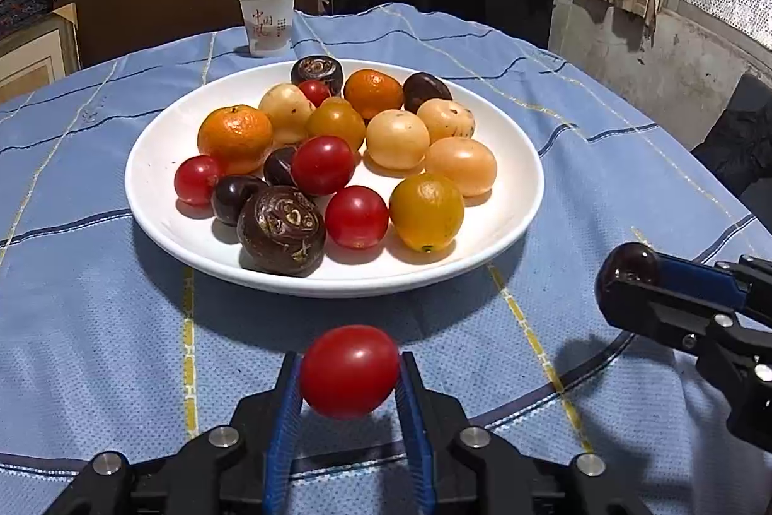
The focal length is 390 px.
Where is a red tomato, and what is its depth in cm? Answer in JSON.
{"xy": [350, 380], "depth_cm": 10.4}
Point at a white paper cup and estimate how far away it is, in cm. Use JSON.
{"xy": [266, 22], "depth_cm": 39.4}
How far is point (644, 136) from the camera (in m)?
0.322
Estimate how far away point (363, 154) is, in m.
0.251
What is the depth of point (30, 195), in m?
0.240
